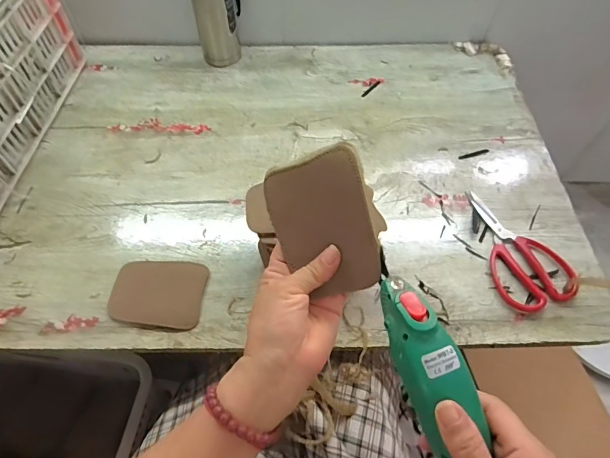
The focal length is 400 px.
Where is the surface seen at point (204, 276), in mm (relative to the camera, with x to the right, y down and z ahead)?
(-131, 62, 517)

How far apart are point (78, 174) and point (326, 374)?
1.571 ft

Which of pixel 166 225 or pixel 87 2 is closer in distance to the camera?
pixel 166 225

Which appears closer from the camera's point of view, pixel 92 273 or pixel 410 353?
pixel 410 353

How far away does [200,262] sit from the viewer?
537 millimetres

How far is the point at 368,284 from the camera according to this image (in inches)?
12.64

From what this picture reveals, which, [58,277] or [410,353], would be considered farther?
[58,277]

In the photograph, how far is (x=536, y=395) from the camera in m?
0.888

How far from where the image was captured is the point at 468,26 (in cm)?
79.0

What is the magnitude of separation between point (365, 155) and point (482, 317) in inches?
11.90

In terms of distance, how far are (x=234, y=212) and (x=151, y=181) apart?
0.145m

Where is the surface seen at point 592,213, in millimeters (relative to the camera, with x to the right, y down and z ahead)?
(832, -45, 1157)

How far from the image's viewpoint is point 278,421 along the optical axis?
0.299 metres

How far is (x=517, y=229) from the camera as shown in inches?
22.76

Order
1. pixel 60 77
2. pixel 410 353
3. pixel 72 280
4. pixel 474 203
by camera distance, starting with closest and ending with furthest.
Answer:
pixel 410 353 < pixel 72 280 < pixel 474 203 < pixel 60 77

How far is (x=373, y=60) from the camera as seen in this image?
2.567ft

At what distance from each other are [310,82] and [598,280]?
553mm

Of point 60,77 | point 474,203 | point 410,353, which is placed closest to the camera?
point 410,353

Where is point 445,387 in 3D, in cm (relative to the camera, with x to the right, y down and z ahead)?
(9.6, 10.9, 27.4)

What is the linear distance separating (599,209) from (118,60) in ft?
4.273

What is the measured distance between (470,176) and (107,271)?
0.553 metres

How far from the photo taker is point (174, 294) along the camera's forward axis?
0.502 meters

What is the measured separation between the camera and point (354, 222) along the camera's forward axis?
12.47 inches
